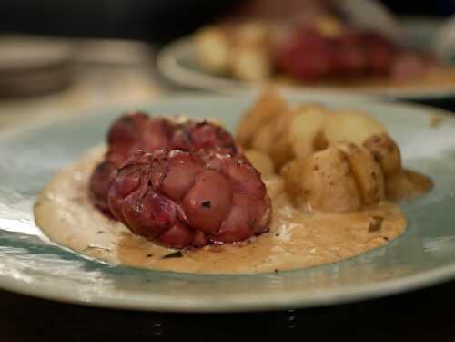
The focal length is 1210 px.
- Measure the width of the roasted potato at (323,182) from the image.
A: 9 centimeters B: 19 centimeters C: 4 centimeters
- C
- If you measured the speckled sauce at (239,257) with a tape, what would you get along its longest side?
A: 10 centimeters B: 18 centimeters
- B
